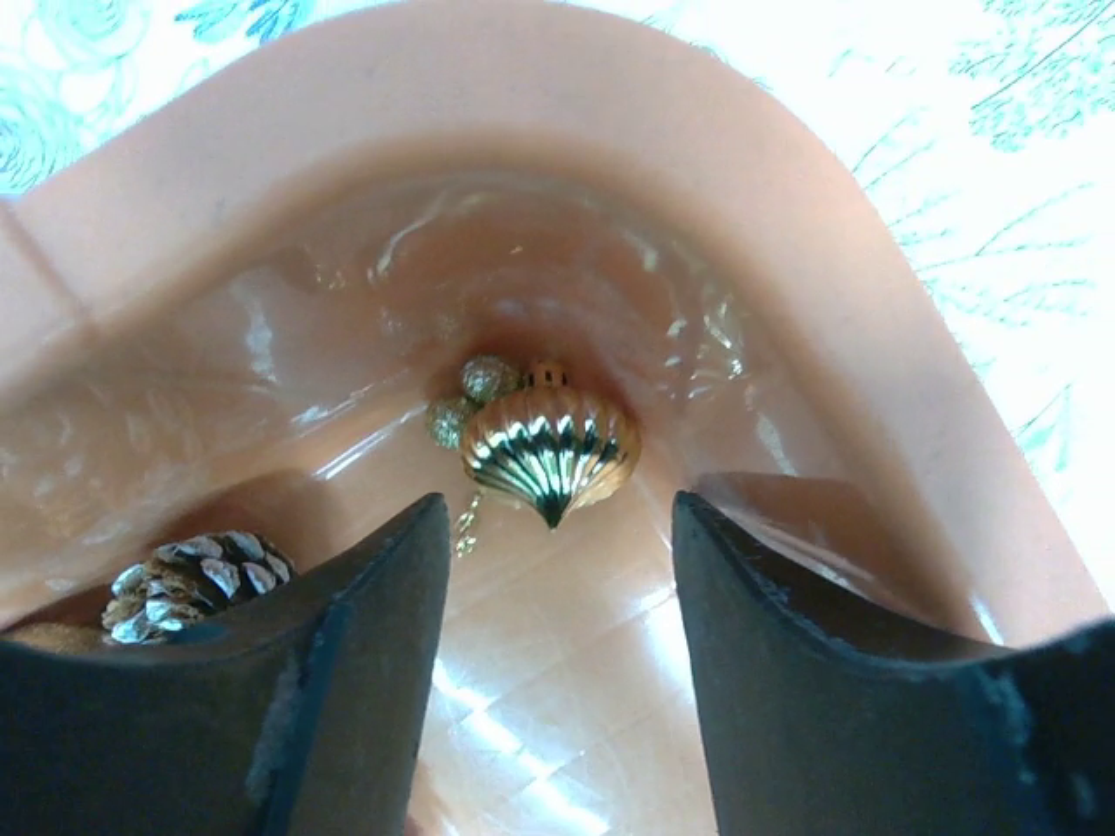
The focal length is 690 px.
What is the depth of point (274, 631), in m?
0.075
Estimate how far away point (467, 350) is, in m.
0.158
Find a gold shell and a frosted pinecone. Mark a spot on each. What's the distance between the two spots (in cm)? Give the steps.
Gold shell: at (560, 448), depth ≈ 14.5 cm
Frosted pinecone: at (192, 579), depth ≈ 14.5 cm
Offset in the image plane ≈ 8.4 cm
Depth offset = 14.5 - 14.5 = 0.0 cm
Distance = √(offset in the image plane² + depth offset²) = √(8.4² + 0.0²) = 8.4 cm
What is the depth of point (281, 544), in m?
0.174
